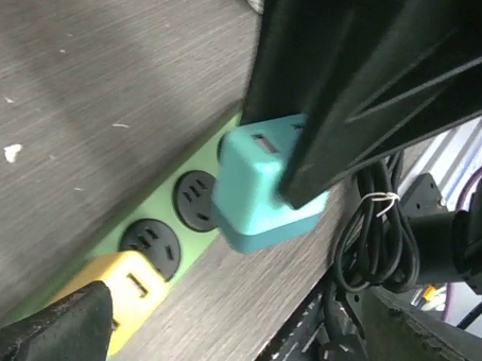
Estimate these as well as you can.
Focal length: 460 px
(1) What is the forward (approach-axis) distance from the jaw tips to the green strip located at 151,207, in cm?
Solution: 9.0 cm
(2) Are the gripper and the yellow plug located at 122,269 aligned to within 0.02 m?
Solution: no
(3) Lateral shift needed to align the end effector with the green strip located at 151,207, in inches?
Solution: 1.8 in left
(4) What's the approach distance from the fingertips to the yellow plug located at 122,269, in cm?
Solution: 2.6 cm
